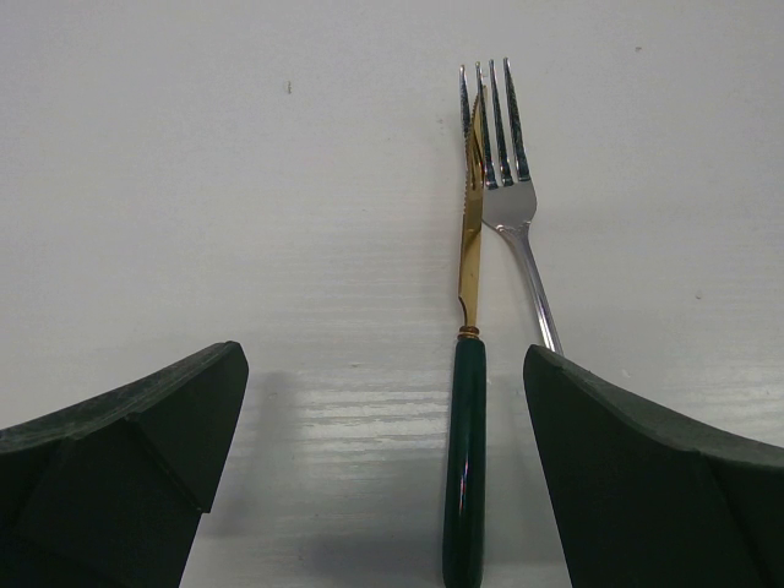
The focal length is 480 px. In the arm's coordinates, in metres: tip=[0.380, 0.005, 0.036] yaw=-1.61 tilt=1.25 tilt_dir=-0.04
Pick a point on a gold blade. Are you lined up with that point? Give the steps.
Gold blade: pixel (474, 172)
Spot straight below the gripper: (378, 368)
Gap right in the picture ≈ 0.039 m
Gap up in the picture ≈ 0.082 m
Picture right, in the arm's axes = (cos(yaw), sin(yaw)) = (cos(-1.61), sin(-1.61)) = (-0.039, -0.999)
Picture up, in the arm's axes = (-sin(yaw), cos(yaw)) = (0.999, -0.039)
Move = gap right * picture right + gap up * picture up = 0.039 * (-0.039, -0.999) + 0.082 * (0.999, -0.039) = (0.080, -0.042) m
Goal = tip + move = (0.380, 0.005) + (0.080, -0.042) = (0.460, -0.037) m
Length of the move = sqrt(0.080^2 + (-0.042)^2) = 0.090 m
Lined up (within 0.02 m)? 0.090 >= 0.02, so no
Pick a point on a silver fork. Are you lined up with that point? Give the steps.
Silver fork: pixel (510, 202)
Spot straight below the gripper: (378, 368)
Gap right in the picture ≈ 0.052 m
Gap up in the picture ≈ 0.068 m
Picture right, in the arm's axes = (cos(yaw), sin(yaw)) = (cos(-1.61), sin(-1.61)) = (-0.039, -0.999)
Picture up, in the arm's axes = (-sin(yaw), cos(yaw)) = (0.999, -0.039)
Move = gap right * picture right + gap up * picture up = 0.052 * (-0.039, -0.999) + 0.068 * (0.999, -0.039) = (0.066, -0.055) m
Goal = tip + move = (0.380, 0.005) + (0.066, -0.055) = (0.446, -0.050) m
Length of the move = sqrt(0.066^2 + (-0.055)^2) = 0.086 m
Lined up (within 0.02 m)? 0.086 >= 0.02, so no
